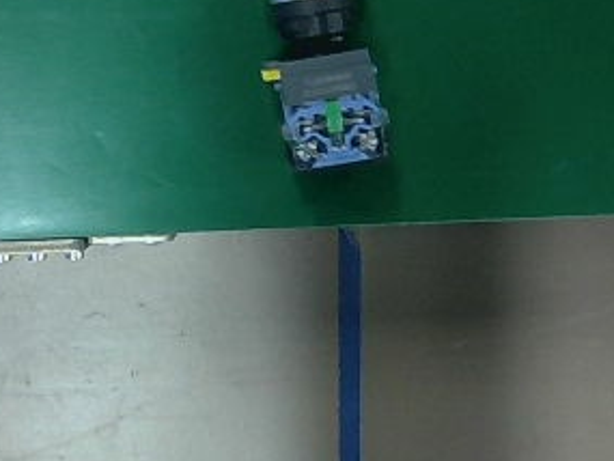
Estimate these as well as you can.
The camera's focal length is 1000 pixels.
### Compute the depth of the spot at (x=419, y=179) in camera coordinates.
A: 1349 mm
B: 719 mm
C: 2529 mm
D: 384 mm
D

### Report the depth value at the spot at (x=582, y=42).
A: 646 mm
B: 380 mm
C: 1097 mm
B

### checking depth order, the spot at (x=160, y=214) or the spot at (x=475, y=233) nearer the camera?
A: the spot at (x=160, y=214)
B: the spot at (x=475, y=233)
A

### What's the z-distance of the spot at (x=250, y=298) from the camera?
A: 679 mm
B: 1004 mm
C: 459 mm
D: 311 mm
C

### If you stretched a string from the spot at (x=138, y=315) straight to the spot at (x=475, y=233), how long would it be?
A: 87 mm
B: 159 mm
B

